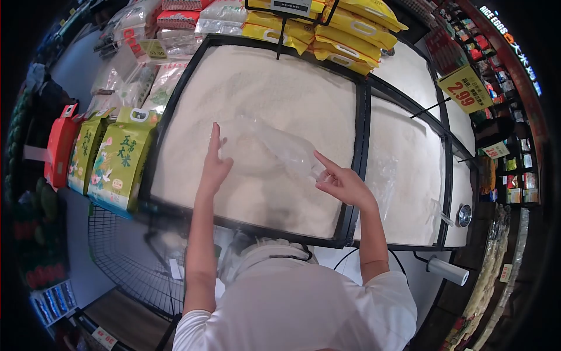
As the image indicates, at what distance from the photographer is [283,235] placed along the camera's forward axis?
59.6cm

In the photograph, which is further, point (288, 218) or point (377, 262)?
point (288, 218)

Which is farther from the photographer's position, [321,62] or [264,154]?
[321,62]

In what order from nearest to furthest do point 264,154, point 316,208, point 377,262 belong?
1. point 377,262
2. point 264,154
3. point 316,208

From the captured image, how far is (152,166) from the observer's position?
0.558m

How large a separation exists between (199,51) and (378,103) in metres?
0.945

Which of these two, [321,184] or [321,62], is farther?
[321,62]

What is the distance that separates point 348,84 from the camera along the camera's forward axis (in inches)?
29.95

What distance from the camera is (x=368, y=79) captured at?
71.3cm

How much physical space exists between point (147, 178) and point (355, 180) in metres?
0.679

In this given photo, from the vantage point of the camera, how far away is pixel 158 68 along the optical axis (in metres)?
0.720

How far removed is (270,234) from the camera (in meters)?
0.582

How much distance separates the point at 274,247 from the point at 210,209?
0.219m

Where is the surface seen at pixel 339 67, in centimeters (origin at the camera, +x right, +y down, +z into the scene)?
(29.7, -56.0, 71.1)

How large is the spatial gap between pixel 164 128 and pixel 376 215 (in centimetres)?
75.3

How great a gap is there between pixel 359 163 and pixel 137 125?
91.2 cm

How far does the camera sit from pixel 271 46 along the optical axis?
65.1cm

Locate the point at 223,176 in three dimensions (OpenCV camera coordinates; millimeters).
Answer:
(-122, -13, 382)

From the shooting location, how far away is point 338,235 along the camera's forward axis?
2.160 feet

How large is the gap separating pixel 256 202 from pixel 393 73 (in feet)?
3.863

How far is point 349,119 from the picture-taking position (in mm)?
715

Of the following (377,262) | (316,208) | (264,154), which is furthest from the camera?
(316,208)

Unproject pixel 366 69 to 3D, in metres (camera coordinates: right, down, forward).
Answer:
(0.435, -0.559, 0.688)
